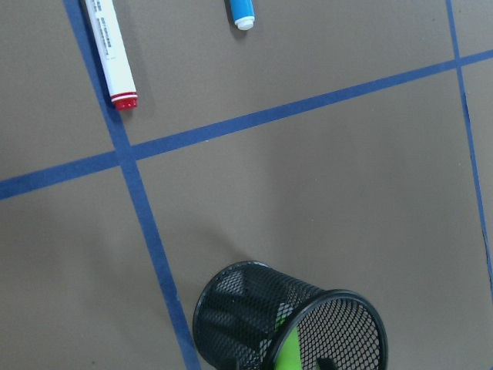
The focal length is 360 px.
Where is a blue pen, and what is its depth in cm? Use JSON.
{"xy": [245, 15], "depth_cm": 25.5}
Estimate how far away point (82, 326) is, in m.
0.215
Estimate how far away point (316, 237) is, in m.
0.308
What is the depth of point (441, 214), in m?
0.401
